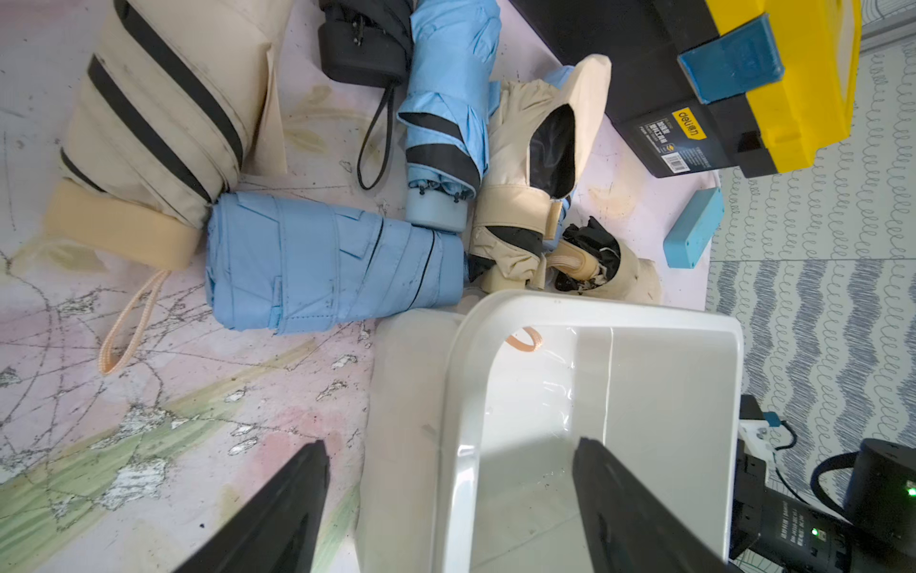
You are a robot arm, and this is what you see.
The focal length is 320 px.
A cursor meant for the umbrella at [310, 265] was placed on the small teal block at [692, 233] by mistake. Which direction, as seen in this photo, corrects it: right or left? Left.
Would pushing the umbrella at [310, 265] to the right, as seen from the camera, move it toward the small teal block at [692, 233]? Yes.
If pixel size alone were used to judge real size, would that method overestimate or underestimate the umbrella at [310, 265] relative to the small teal block at [692, 233]? Overestimate.
